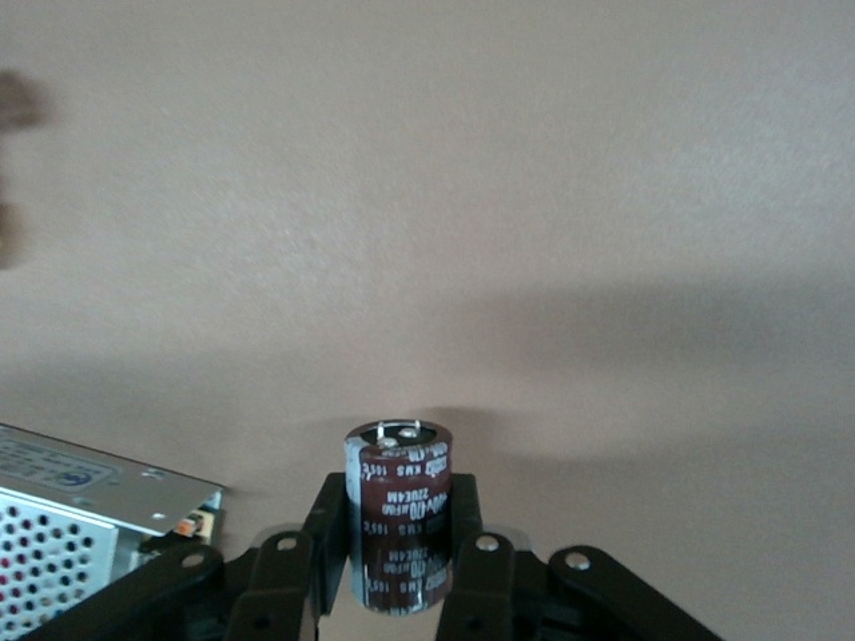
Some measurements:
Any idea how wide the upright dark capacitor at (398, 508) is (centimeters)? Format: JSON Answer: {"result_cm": 2.6}
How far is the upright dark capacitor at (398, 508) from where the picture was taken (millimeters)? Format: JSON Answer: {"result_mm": 132}
